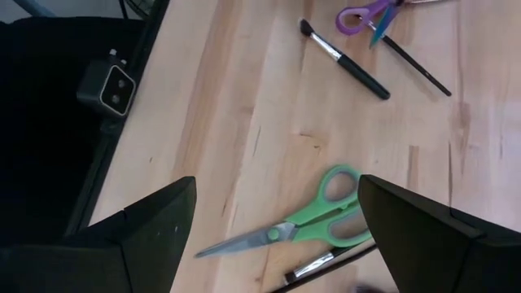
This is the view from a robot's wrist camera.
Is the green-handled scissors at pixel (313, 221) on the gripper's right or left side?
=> Right
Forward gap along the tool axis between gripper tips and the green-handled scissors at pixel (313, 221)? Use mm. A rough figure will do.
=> 120 mm
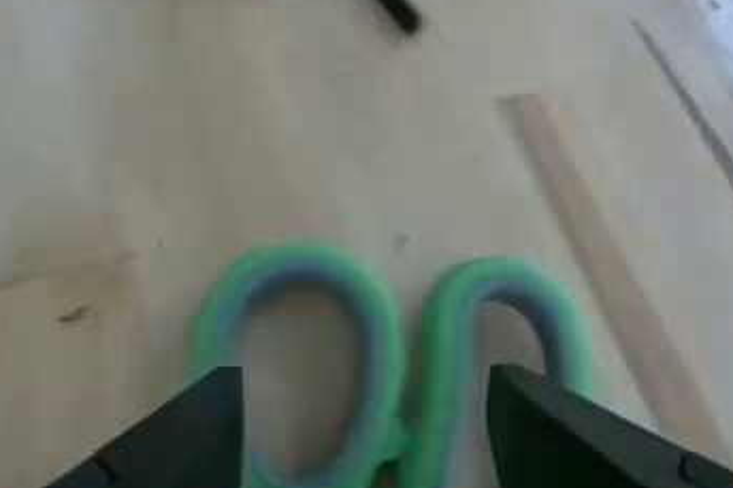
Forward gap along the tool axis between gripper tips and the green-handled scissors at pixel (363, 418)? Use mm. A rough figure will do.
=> 14 mm
